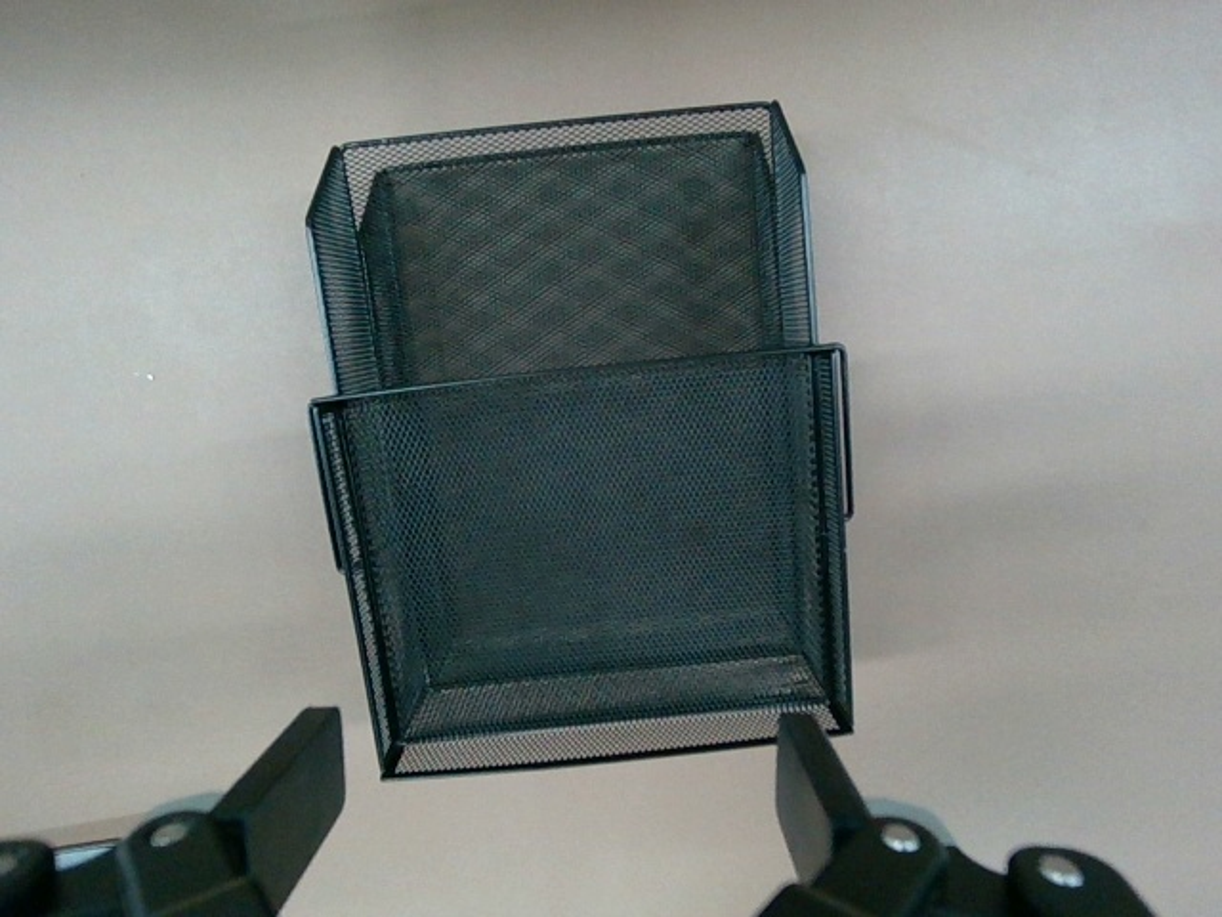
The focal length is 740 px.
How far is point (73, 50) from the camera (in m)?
0.456
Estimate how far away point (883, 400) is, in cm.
49.8
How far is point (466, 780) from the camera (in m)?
0.545
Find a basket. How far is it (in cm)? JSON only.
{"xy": [592, 558], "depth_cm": 50.1}
